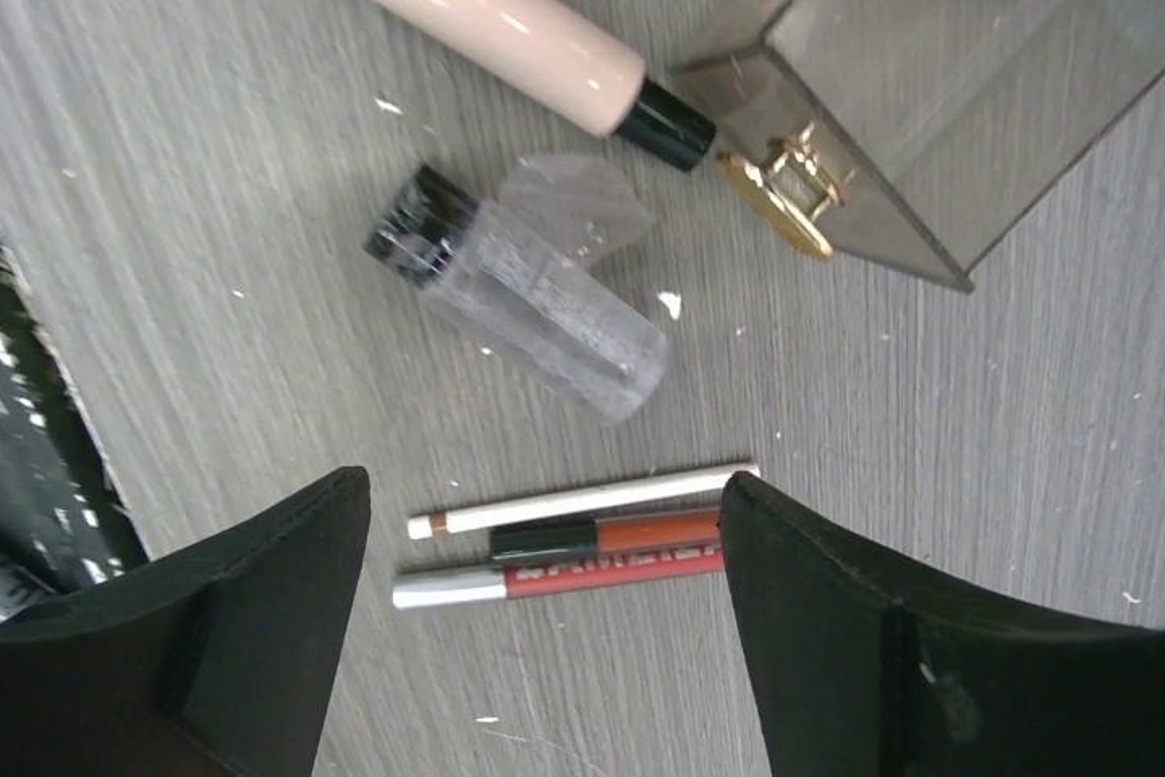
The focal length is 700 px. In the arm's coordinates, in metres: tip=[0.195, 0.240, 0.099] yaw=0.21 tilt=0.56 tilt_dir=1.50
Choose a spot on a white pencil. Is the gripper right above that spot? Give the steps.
White pencil: pixel (649, 489)
Spot straight below the gripper: (496, 363)
Gap right in the picture ≈ 0.054 m
Gap up in the picture ≈ -0.048 m
Picture right, in the arm's axes = (cos(yaw), sin(yaw)) = (cos(0.21), sin(0.21)) = (0.978, 0.208)
Picture up, in the arm's axes = (-sin(yaw), cos(yaw)) = (-0.208, 0.978)
Move = gap right · picture right + gap up · picture up = 0.054 · (0.978, 0.208) + (-0.048) · (-0.208, 0.978) = (0.063, -0.036) m
Goal = tip + move = (0.195, 0.240) + (0.063, -0.036) = (0.258, 0.204) m
Distance to move = √(0.063² + (-0.036)²) = 0.073 m
Lined up (within 0.02 m)? 0.073 ≥ 0.02, so no
